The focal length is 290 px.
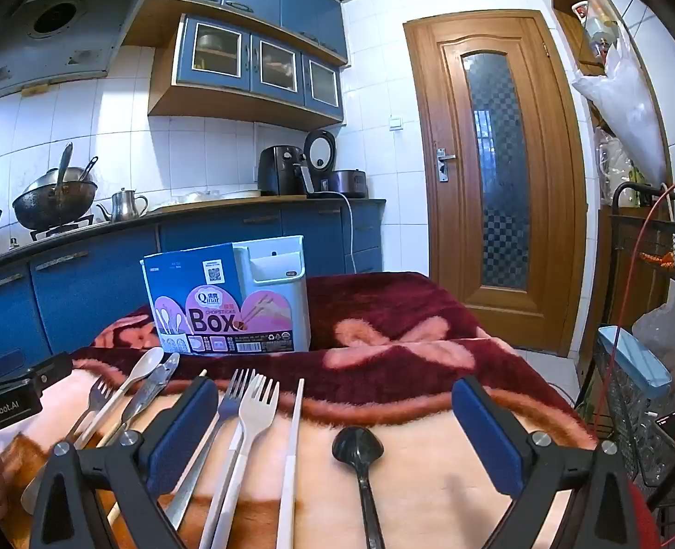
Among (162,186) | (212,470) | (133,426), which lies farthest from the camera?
(162,186)

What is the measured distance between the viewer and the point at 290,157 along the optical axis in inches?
49.44

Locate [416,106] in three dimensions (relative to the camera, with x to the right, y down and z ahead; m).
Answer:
(0.439, -0.942, 1.338)

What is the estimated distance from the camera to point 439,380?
8.18 inches

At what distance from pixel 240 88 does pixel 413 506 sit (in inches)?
53.43

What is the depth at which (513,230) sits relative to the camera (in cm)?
120.5

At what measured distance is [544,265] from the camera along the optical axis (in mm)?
1136

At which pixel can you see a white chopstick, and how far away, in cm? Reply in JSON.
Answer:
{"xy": [292, 448], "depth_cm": 14.7}

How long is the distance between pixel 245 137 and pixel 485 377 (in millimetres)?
1590

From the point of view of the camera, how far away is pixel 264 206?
942mm

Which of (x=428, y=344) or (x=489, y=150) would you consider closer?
(x=428, y=344)

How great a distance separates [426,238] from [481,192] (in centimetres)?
40.0

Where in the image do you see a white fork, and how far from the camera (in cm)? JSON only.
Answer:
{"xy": [254, 420], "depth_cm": 16.8}

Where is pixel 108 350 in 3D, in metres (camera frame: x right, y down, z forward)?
(-0.314, 0.097, 0.285)

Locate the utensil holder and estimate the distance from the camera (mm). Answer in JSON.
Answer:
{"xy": [282, 291], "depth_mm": 272}

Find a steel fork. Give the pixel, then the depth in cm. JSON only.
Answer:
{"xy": [229, 411], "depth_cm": 18.3}

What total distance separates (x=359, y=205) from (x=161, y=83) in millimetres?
1137

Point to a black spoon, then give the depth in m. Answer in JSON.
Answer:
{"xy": [359, 446], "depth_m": 0.137}

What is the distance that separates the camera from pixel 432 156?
1.350 metres

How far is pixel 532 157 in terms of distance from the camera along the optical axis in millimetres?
1060

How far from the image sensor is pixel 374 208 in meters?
1.562

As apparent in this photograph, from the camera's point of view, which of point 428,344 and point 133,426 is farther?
point 428,344
